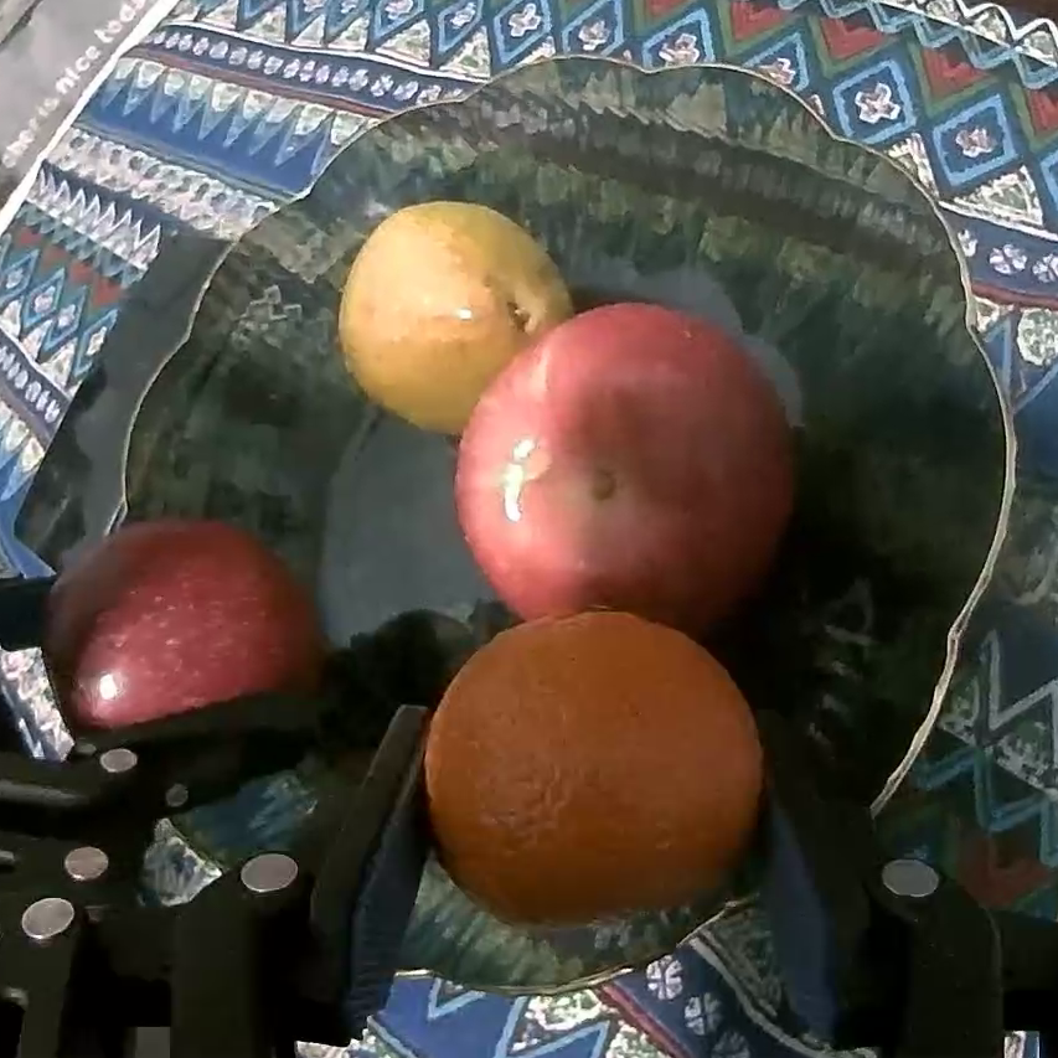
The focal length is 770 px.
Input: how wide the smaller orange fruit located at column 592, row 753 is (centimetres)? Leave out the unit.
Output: 4.5
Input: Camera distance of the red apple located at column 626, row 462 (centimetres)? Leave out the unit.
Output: 14.2
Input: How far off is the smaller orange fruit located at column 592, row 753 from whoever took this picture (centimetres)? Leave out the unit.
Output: 9.1
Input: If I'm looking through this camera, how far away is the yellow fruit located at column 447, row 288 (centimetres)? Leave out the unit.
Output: 16.6
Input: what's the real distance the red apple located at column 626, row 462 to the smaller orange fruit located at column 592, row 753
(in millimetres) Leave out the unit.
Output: 65
